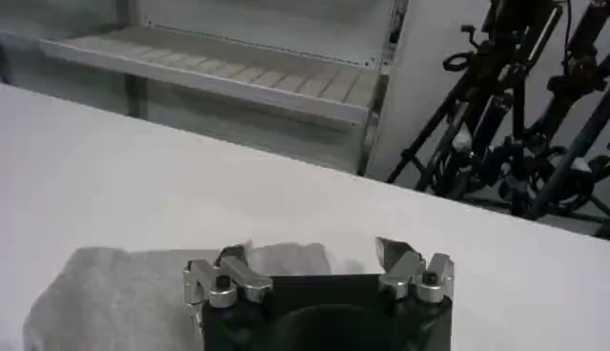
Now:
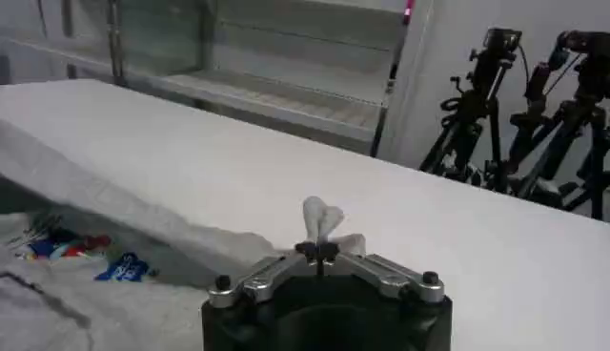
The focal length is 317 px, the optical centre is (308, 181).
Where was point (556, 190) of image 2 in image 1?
[586, 167]
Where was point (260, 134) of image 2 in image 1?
[187, 153]
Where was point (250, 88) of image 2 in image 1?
[192, 51]
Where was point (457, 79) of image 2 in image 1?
[471, 29]
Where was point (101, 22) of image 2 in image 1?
out of view
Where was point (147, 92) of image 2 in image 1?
[47, 65]
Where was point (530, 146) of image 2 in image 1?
[566, 117]
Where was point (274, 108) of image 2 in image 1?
[225, 81]
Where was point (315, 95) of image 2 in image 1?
[280, 57]
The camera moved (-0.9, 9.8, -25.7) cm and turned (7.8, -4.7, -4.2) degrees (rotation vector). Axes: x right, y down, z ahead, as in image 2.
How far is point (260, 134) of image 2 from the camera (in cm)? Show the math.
Same point in image 1: (187, 153)
Lens distortion: small
Corrected for the turn = (187, 153) rotated by (-7.8, 4.7, 4.2) degrees = (217, 189)
Parallax in y = 189 − 134 = 55 px
Pixels from centre = 189 − 181 = 8 px
Depth = (focal length × move down − pixels from centre × move ahead) / parallax = (317 × 9.8 − 8 × (-25.7)) / 55 = (3106.6 − (-205.6)) / 55 = 3312.2 / 55 = 60.2 cm
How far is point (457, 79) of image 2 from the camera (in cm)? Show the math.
Same point in image 1: (471, 29)
Lens distortion: small
Corrected for the turn = (471, 29) rotated by (-7.8, 4.7, 4.2) degrees = (505, 86)
Parallax in x = 505 − 457 = 48 px
Pixels from centre = 505 − 308 = 197 px
Depth = (focal length × move right − pixels from centre × move ahead) / parallax = (317 × (-0.9) − 197 × (-25.7)) / 48 = (-285.3 − (-5062.9)) / 48 = 4777.6 / 48 = 99.5 cm
